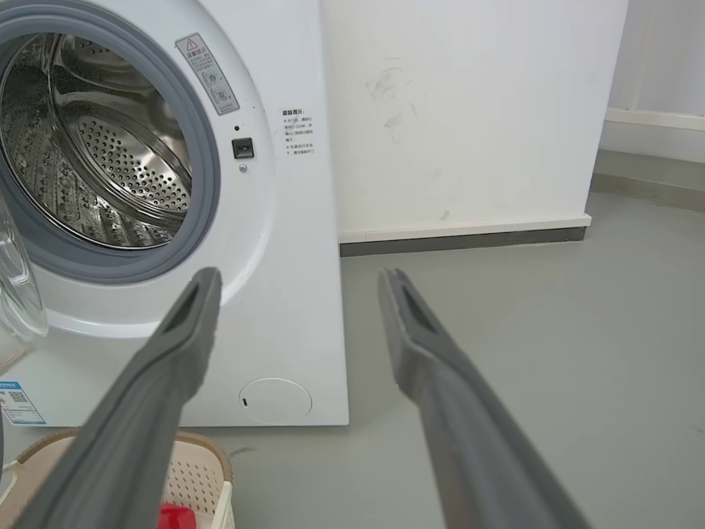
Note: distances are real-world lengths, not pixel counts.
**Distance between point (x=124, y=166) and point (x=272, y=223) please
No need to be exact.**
~54 centimetres

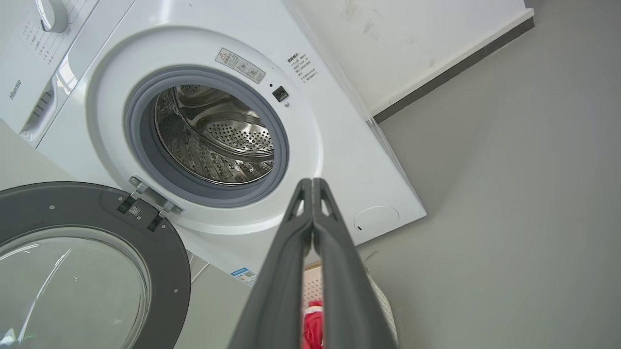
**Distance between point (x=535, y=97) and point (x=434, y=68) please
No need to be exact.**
~37 centimetres

